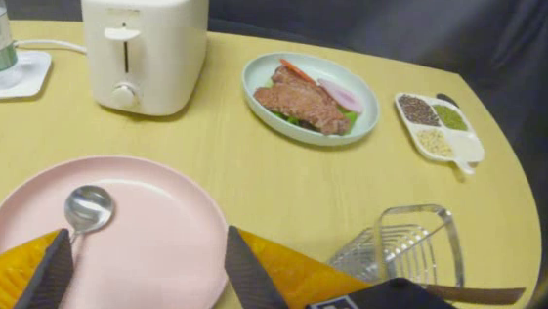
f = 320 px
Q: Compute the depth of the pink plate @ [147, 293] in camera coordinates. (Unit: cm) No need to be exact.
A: 22 cm
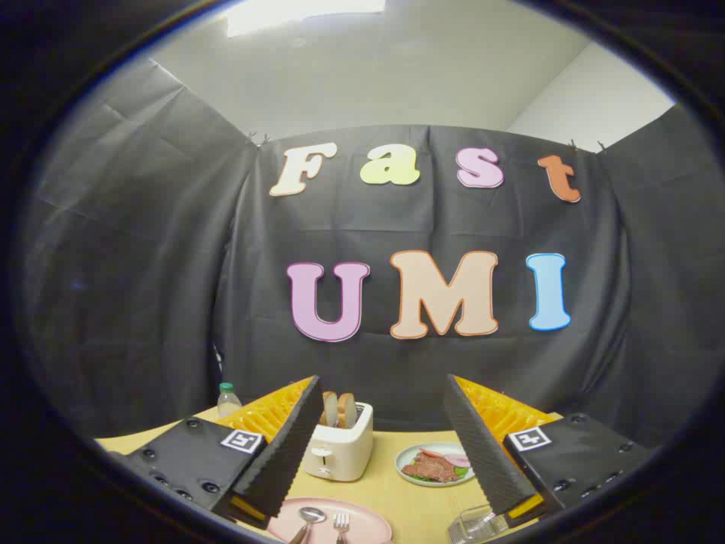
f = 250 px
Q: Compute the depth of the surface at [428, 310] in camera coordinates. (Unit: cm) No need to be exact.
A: 73 cm
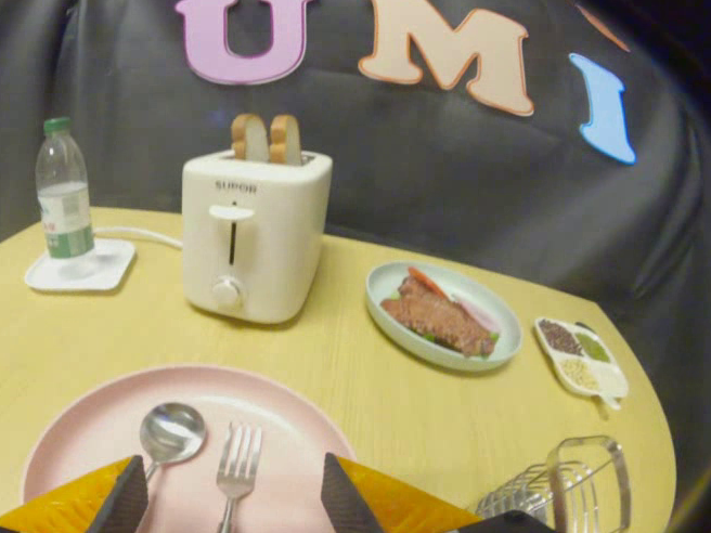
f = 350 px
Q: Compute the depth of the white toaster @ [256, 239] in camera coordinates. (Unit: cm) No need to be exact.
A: 29 cm
